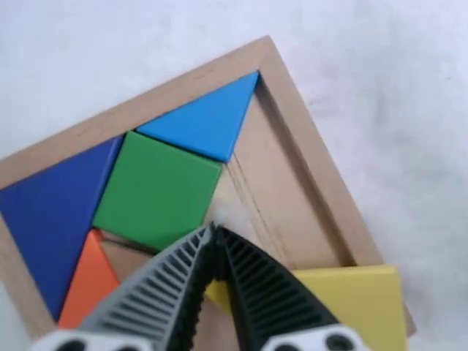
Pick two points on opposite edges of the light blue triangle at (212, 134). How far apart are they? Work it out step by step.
Actual span ~ 2.4 cm
Opposite edges: (196, 99), (225, 161)
Span in the image = sqrt((225 - 196)**2 + (161 - 99)**2) = 68 px
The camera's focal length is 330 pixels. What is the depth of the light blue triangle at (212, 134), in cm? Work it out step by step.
Depth = focal length * actual span / span in the image = 330 * 2.4 / 68 = 11.6 cm
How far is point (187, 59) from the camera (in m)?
0.122
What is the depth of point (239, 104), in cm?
11.5
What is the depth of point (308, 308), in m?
0.086
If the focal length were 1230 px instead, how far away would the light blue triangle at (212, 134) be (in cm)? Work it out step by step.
Depth = focal length * actual span / span in the image = 1230 * 2.4 / 68 = 43.4 cm
